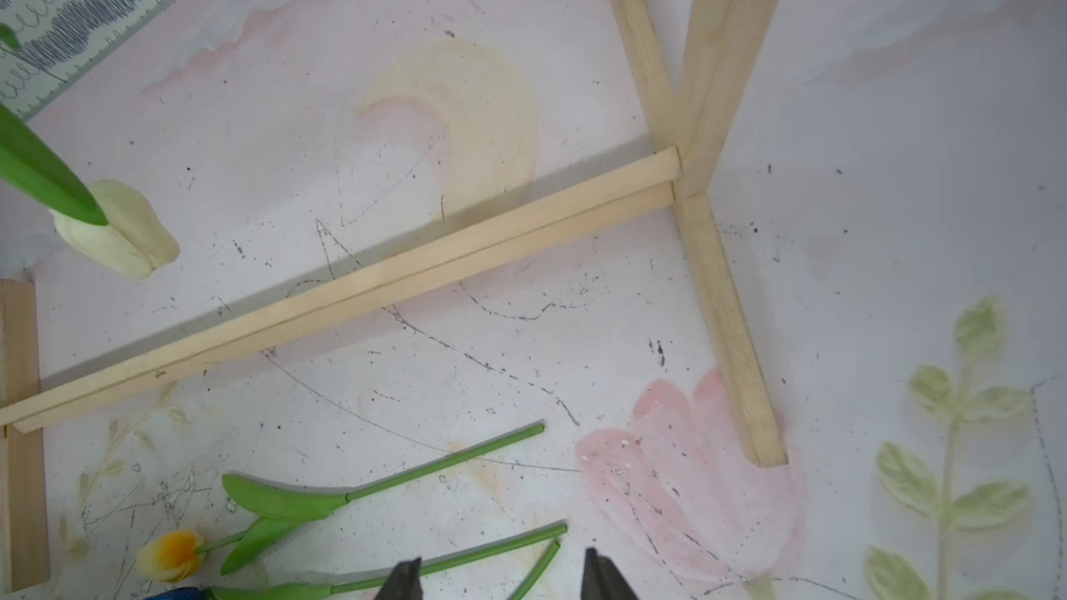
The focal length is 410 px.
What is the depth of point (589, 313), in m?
0.238
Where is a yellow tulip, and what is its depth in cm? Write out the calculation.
Location: (166, 558)
Edges: (161, 536), (183, 578)
Apparent size = sqrt((183 - 161)**2 + (578 - 536)**2) = 47 px
Real size ~ 3.2 cm
Distance from the camera = focal length * real size / apparent size = 410 * 3.2 / 47 = 27.9 cm
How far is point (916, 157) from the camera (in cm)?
19.5
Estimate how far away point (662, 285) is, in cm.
22.6
